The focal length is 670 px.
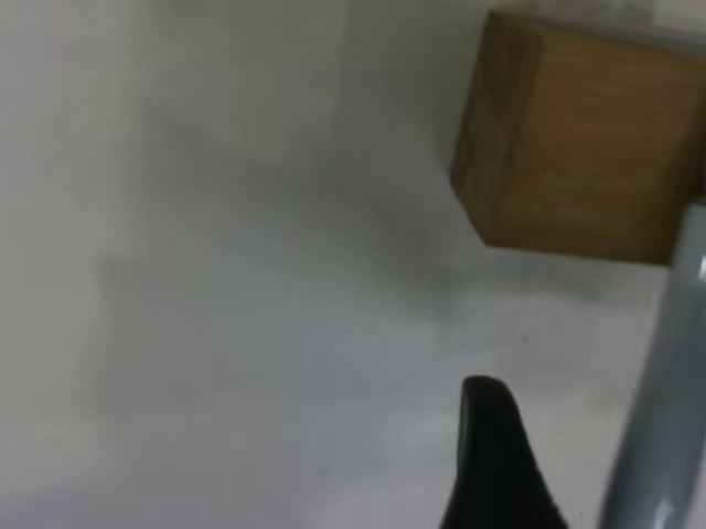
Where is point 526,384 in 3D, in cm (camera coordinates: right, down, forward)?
(4.3, 2.9, 17.5)

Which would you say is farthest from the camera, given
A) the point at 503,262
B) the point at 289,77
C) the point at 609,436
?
the point at 609,436

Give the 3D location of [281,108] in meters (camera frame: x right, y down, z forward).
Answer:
(-0.016, -0.034, 0.140)

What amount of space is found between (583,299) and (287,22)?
94 millimetres

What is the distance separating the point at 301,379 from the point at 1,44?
97mm

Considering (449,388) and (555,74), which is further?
(449,388)

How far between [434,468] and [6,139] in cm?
13.1

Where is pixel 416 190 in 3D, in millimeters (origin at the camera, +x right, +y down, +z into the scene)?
(12, -18, 150)

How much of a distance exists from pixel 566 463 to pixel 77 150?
0.147m

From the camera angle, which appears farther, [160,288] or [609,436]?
[609,436]

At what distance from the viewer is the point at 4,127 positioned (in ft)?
0.451

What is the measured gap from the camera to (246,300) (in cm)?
15.9

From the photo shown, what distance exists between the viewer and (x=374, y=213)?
0.152 metres

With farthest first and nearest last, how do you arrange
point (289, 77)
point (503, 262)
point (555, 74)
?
point (503, 262)
point (289, 77)
point (555, 74)

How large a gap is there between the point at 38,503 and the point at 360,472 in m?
0.085

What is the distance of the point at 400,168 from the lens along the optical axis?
14.8cm

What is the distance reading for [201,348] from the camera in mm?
163

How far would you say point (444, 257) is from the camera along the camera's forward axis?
0.158 metres

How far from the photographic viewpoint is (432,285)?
0.161 meters

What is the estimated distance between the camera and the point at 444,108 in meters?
0.143

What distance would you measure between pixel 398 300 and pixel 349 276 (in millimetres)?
14

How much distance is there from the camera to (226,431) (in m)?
0.174

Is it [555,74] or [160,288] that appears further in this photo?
[160,288]
